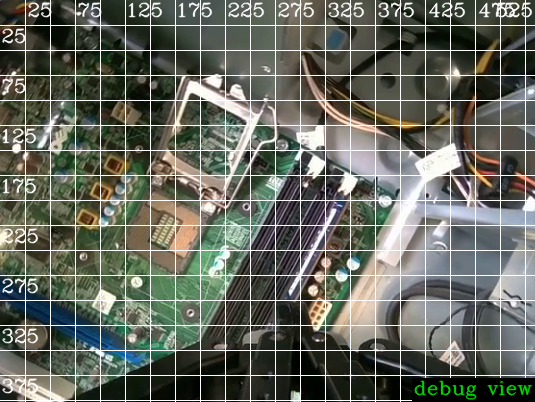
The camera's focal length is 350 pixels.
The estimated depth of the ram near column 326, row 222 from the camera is 7.5in.
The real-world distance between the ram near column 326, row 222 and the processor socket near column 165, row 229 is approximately 3.9in.
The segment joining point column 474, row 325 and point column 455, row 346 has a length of 1.4in.
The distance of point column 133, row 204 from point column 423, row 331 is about 8.2in.
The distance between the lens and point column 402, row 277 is 9.1in.
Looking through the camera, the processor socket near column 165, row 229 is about 8.4in away.
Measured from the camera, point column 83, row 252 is 8.4in away.
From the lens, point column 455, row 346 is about 8.9in away.
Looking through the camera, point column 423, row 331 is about 9.1in away.
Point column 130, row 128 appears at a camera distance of 8.3in.
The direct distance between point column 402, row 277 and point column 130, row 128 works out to 7.9in.
